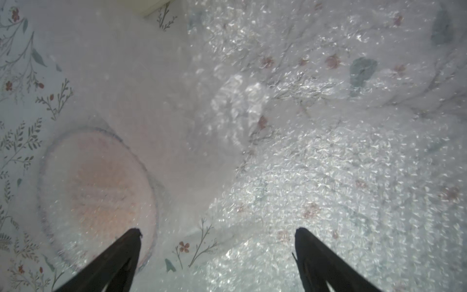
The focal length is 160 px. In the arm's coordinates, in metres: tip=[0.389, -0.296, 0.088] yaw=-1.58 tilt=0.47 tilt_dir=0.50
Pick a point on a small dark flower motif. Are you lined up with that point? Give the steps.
Small dark flower motif: at (184, 248)
Going straight down, the gripper lands at: (240, 192)
Offset right in the picture ≈ -0.065 m
Offset up in the picture ≈ -0.068 m
Picture right, in the arm's axes = (cos(yaw), sin(yaw)) = (cos(-1.58), sin(-1.58)) = (-0.009, -1.000)
Picture up, in the arm's axes = (-sin(yaw), cos(yaw)) = (1.000, -0.009)
Move = offset right × picture right + offset up × picture up = -0.065 × (-0.009, -1.000) + (-0.068) × (1.000, -0.009) = (-0.067, 0.066) m
New position = tip + move = (0.389, -0.296) + (-0.067, 0.066) = (0.322, -0.230) m
Distance to move = √((-0.067)² + 0.066²) = 0.094 m
Lined up (within 0.02 m)? 0.094 ≥ 0.02, so no
